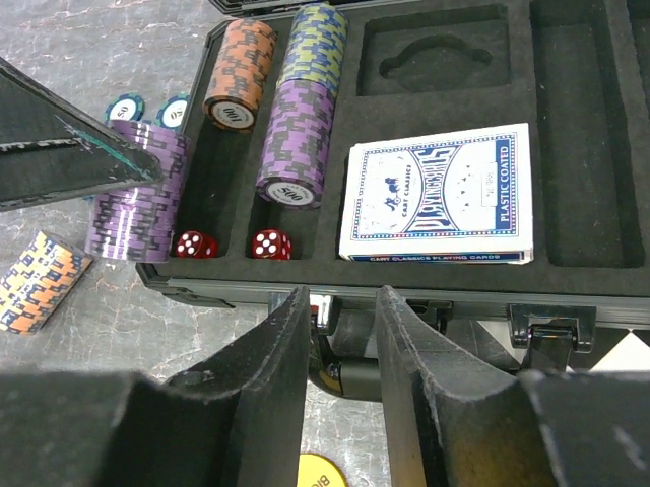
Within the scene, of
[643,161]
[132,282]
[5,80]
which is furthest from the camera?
[132,282]

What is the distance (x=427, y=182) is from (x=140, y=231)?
14.6 cm

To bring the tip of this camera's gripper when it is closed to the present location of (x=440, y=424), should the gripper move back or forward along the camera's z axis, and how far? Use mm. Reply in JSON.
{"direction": "back", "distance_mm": 102}

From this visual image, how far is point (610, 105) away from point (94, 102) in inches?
16.53

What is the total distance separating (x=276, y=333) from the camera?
0.100 metres

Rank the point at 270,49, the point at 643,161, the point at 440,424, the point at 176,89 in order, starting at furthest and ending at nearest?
the point at 176,89, the point at 270,49, the point at 643,161, the point at 440,424

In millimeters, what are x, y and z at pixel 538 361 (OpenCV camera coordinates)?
(98, 54, 196)

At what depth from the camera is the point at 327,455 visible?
9.86 inches

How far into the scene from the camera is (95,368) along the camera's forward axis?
0.316 m

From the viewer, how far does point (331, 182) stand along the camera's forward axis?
24.7 centimetres

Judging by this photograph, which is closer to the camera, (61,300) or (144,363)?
(144,363)

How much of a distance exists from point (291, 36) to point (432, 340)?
0.815 feet

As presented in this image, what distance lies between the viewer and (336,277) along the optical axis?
0.223m

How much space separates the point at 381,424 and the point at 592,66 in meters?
0.246

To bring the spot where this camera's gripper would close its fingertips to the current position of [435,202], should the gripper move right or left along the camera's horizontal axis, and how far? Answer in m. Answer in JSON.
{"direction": "right", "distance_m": 0.047}

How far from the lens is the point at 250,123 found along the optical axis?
0.977 ft

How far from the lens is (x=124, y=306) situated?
0.328 meters

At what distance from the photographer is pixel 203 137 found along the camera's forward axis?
0.297m

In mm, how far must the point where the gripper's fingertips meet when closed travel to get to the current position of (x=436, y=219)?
80

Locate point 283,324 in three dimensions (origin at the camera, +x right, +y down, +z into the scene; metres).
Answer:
(-0.010, 0.019, 0.106)

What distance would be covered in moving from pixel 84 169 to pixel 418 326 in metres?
0.164

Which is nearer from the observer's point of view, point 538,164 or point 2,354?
point 538,164

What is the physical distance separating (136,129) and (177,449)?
0.219 m

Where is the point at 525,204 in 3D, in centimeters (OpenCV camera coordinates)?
(9.0, -1.8, 19.2)

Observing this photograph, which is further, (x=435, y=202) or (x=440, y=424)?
(x=435, y=202)

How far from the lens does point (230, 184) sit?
29.7 centimetres

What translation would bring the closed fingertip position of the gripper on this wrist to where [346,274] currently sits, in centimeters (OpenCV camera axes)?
(0.5, -0.2, 7.2)
